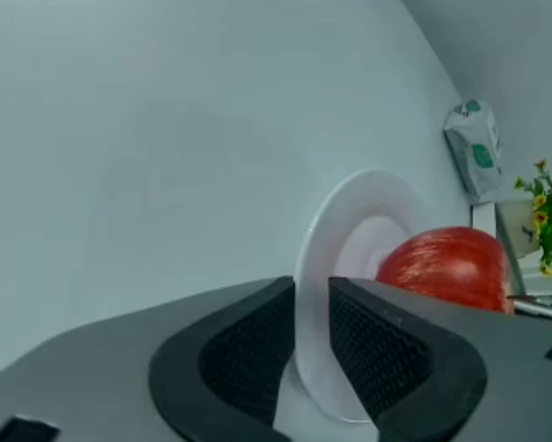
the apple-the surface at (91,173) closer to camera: the surface at (91,173)
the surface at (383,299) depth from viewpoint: 0.09m
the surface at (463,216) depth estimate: 0.26m
